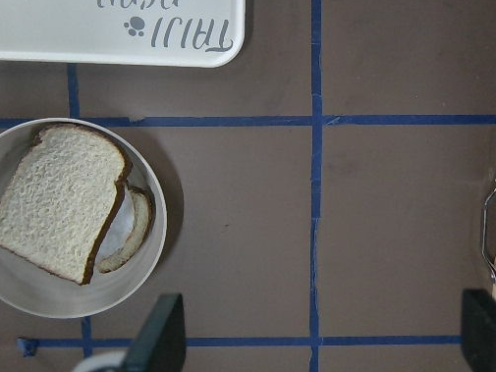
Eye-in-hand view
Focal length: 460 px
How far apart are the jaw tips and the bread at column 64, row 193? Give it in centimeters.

Something like 36.5 centimeters.

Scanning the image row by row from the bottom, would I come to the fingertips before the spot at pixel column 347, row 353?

No.

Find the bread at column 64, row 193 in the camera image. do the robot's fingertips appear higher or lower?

In the camera image, the robot's fingertips appear lower than the bread at column 64, row 193.

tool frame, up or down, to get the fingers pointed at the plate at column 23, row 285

It's down.

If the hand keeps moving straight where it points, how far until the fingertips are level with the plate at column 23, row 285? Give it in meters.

Something like 0.293 meters.

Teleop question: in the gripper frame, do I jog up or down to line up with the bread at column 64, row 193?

Go down.

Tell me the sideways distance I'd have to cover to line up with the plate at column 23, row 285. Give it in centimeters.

Roughly 28.2 centimeters to the left.

